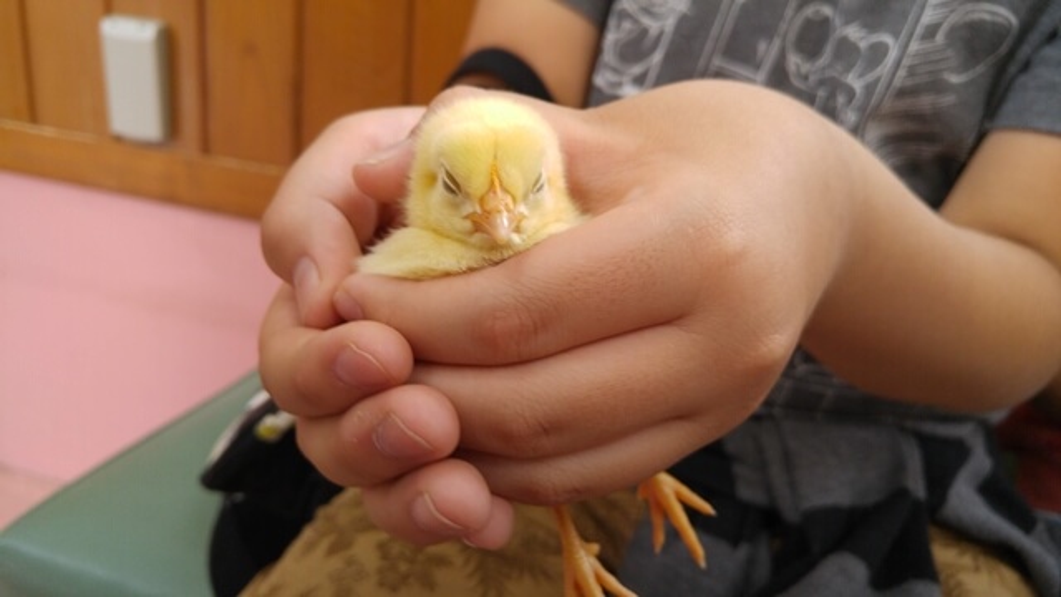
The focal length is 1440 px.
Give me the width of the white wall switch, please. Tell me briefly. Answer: The white wall switch measures 0.06 m across.
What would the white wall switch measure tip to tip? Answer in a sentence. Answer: The estimate for the length of the white wall switch is 0.12 m.
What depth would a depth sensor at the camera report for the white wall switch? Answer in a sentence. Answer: The photo places the white wall switch at a depth of 1.36 m.
